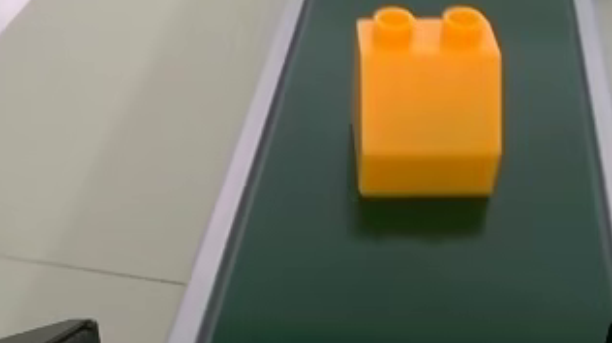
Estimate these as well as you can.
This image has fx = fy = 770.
Input: The block width, in centimetres?
Output: 3.0cm.
